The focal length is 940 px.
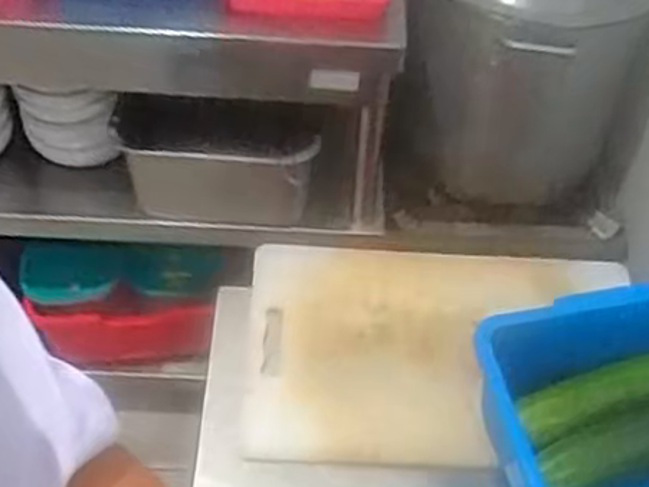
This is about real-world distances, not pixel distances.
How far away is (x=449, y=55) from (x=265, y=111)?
28.7cm

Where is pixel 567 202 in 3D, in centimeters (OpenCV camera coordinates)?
(39.6, -6.7, 152.1)

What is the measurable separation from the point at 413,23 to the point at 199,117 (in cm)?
32.4

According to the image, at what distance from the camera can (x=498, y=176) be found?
151.0cm

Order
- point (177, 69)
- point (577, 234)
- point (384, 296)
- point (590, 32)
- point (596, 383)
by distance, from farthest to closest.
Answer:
point (577, 234), point (590, 32), point (177, 69), point (384, 296), point (596, 383)

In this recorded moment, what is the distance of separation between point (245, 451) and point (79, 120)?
2.216ft

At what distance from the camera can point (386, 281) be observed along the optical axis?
841 mm

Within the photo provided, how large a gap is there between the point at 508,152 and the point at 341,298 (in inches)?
29.06

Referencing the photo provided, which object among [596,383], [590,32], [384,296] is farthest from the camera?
[590,32]

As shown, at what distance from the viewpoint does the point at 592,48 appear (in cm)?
133.2

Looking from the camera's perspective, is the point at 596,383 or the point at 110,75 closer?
the point at 596,383

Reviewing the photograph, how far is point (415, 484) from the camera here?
2.360 ft

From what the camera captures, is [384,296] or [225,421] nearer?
[225,421]

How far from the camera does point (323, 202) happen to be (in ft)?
4.335

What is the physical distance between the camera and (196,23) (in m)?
1.119

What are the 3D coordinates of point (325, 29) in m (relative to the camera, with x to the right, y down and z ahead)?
(0.002, -0.259, 1.148)

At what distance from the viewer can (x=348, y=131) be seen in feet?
4.056

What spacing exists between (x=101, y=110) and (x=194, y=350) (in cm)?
49.2

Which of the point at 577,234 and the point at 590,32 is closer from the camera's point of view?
the point at 590,32

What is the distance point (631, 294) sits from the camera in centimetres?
72.0

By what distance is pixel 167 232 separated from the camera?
4.522 ft

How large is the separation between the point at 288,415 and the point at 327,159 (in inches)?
22.82

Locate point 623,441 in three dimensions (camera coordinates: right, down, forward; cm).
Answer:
(23.1, 15.3, 71.5)
